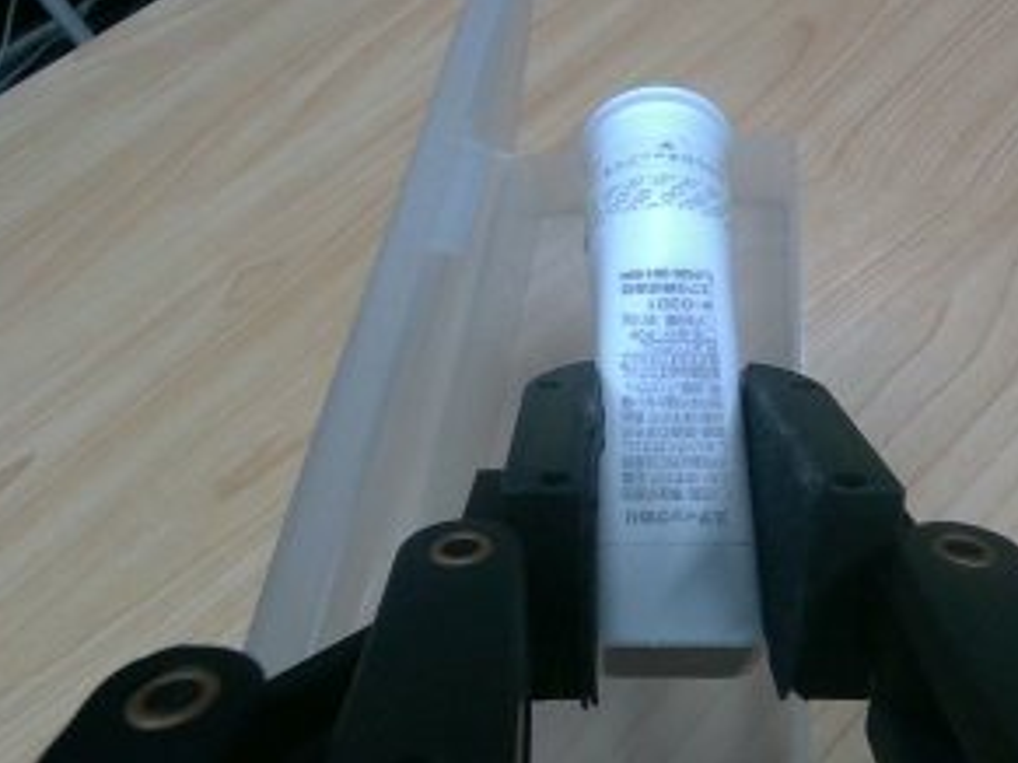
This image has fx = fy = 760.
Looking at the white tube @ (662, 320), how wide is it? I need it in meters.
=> around 0.019 meters
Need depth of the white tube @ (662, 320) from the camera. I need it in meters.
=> around 0.104 meters
